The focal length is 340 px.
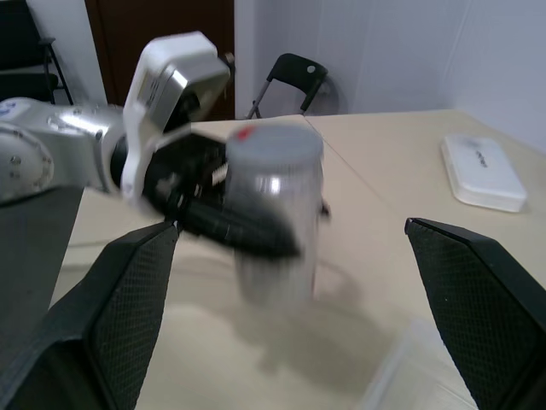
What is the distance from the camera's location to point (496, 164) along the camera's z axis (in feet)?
1.648

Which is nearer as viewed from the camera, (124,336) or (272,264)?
(124,336)

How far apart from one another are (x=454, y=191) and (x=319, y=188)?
373mm

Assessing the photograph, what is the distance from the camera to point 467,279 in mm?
73

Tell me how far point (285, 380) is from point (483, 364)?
0.203 m

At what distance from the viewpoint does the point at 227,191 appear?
184mm

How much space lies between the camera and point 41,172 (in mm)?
224

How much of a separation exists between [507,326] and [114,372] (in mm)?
73

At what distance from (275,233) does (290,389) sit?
139 mm

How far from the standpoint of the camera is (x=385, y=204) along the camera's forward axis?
0.444 metres

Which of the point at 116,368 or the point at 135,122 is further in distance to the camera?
the point at 135,122

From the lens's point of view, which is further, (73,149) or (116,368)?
(73,149)

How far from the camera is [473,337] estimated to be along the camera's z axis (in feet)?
0.231

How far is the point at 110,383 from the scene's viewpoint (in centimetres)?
6.0

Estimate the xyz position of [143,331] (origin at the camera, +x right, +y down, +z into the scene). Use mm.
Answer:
(-27, 28, 74)

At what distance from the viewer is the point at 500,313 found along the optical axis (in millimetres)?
63

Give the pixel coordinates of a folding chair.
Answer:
(295, 73)

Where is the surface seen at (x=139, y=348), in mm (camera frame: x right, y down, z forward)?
(-28, 31, 72)
